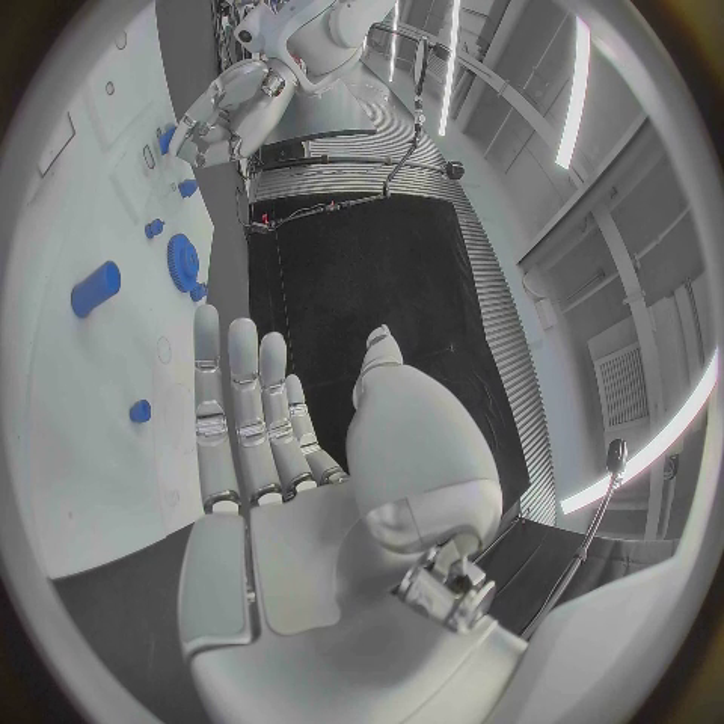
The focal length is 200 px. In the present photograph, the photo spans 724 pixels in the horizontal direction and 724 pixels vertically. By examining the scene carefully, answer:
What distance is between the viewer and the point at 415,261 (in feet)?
3.622

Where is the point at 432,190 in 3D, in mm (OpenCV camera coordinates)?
(607, -1098, 1344)

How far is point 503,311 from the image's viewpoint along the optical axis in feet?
4.214

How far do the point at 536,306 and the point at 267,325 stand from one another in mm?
2123

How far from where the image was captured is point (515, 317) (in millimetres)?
1307

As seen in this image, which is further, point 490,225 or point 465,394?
point 490,225

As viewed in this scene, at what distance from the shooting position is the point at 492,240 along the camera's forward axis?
144.9 cm

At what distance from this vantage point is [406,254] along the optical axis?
1.092m

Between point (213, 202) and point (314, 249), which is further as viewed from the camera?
point (314, 249)

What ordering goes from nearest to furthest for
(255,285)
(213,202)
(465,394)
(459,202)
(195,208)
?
1. (195,208)
2. (213,202)
3. (255,285)
4. (465,394)
5. (459,202)

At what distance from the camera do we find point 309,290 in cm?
91.0

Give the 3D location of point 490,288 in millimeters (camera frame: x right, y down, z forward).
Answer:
(1014, -442, 1298)

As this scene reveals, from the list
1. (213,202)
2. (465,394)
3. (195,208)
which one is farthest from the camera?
(465,394)

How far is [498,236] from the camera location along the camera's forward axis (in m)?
1.495

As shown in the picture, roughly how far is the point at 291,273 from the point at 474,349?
3.629 ft

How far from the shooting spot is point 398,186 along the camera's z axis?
1.230 metres

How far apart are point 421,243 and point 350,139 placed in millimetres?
946

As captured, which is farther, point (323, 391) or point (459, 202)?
point (459, 202)

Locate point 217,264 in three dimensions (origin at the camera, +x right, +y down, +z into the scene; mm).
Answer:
(-277, -157, 335)

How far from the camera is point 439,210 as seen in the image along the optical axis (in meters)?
1.229

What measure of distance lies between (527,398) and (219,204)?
6.045ft

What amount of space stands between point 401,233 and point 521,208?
2.140m

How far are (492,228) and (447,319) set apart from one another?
1.160 m
